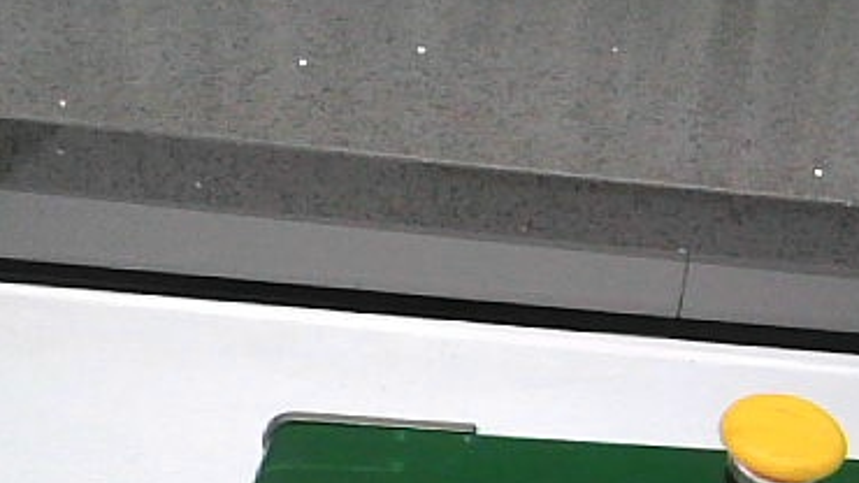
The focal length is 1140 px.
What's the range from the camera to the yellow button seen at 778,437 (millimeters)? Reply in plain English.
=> The estimated depth of the yellow button seen at 778,437 from the camera is 332 millimeters.
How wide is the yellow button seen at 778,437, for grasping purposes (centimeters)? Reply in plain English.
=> For the yellow button seen at 778,437, the width is 3.7 centimeters.
